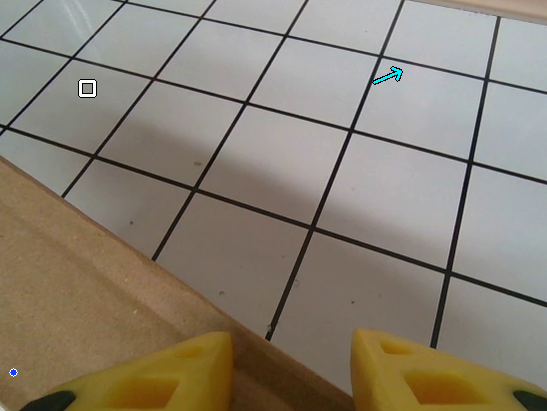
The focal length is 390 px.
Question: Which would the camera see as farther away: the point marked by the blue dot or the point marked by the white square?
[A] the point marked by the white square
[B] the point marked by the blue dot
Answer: A

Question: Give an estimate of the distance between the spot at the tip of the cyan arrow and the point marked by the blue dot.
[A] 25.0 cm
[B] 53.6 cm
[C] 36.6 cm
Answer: C

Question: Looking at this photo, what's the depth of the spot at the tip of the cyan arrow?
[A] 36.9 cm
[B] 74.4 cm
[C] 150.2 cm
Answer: A

